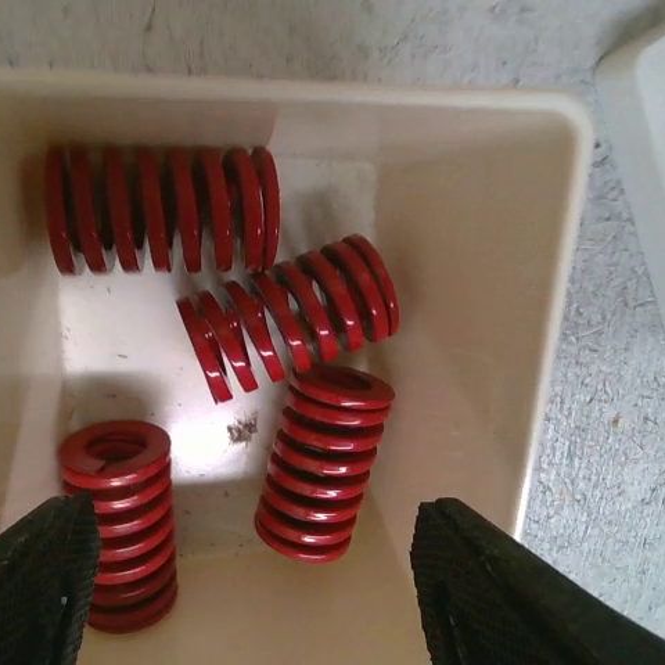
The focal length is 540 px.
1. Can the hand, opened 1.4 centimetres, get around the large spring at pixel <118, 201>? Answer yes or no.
No
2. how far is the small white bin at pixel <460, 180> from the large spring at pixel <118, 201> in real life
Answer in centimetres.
7.7 centimetres
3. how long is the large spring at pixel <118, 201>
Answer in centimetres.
5.2 centimetres
